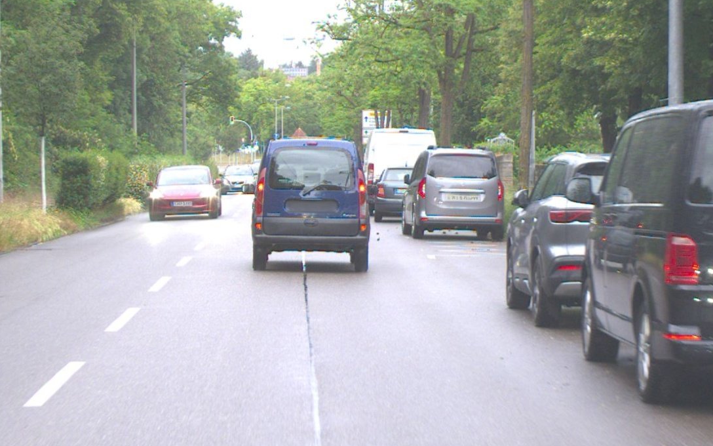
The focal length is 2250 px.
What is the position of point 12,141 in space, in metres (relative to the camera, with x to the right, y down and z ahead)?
(-11.63, -2.75, 75.80)

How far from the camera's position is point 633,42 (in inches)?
1920

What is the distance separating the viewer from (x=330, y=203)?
1180 inches

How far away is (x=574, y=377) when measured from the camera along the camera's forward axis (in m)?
16.0

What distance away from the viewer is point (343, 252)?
3082cm

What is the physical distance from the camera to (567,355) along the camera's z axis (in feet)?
58.5

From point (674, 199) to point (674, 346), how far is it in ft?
2.97

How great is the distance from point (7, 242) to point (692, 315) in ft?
77.5

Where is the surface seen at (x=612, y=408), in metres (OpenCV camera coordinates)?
(1.61, 1.16, 14.18)

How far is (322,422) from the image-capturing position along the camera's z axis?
13127 millimetres

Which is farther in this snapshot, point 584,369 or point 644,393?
point 584,369

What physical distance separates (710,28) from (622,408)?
37044 millimetres

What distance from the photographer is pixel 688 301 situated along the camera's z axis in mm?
13833

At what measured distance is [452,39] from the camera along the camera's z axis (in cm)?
7703

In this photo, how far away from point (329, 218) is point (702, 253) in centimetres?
1659

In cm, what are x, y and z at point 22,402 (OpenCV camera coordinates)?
(-211, 113, 1419)

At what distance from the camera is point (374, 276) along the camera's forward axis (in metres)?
29.0

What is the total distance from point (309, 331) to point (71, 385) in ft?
16.1

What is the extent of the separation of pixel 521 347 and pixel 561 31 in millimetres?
46074
